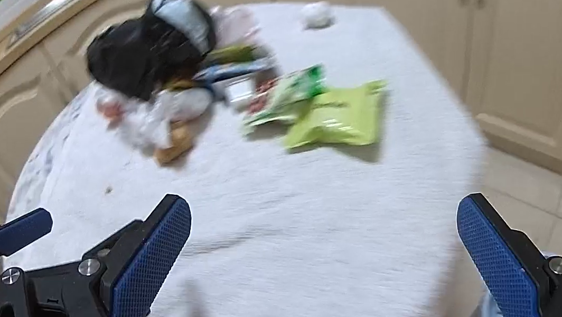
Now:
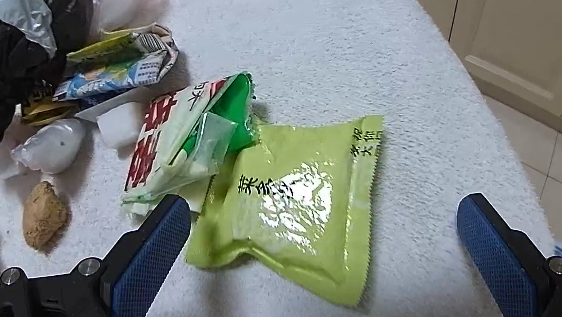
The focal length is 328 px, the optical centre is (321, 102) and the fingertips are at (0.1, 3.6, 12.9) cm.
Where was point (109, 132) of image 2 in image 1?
[235, 94]
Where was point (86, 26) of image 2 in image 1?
[218, 42]
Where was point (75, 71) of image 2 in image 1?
[212, 63]
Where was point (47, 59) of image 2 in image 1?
[199, 55]
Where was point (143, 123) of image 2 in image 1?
[258, 90]
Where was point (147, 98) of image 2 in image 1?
[259, 79]
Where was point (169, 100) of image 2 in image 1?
[275, 77]
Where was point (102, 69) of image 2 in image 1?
[231, 62]
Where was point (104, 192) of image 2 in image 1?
[224, 129]
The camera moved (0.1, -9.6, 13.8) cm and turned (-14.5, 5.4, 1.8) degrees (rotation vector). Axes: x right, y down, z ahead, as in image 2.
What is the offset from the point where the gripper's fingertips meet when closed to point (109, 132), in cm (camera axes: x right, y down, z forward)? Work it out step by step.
Same point in image 1: (235, 94)
Lens distortion: large, but it mostly cancels out here
Without the rotation = (235, 94) rotated by (14.5, -5.4, -1.8) degrees = (195, 10)
Disparity in y = 10 − 132 = -122 px
Pixels from centre = 10 − 102 = -92 px
Depth = (focal length × move down − pixels from centre × move ahead) / disparity = (328 × (-9.6) − (-92) × 13.8) / (-122) = (-3148.8 − (-1269.6)) / (-122) = -1879.2 / (-122) = 15.4 cm
Right of the camera ≈ -11.8 cm
Down from the camera ≈ 1.6 cm
Offset = (right, down, depth) − fingertips = (-11.8, 1.6, 15.4) − (0.1, 3.6, 12.9) = (-11.9, -2.0, 2.5) cm
Would the fingertips close on that exact spot? no
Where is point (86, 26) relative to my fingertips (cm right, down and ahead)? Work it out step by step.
Same point in image 1: (218, 42)
Lens distortion: too large to triangulate
Estimated depth ≈ 16.5 cm
Right of the camera ≈ -15.0 cm
Down from the camera ≈ -4.8 cm
Offset = (right, down, depth) − fingertips = (-15.0, -4.8, 16.5) − (0.1, 3.6, 12.9) = (-15.1, -8.4, 3.6) cm
Would the fingertips close on that exact spot? no
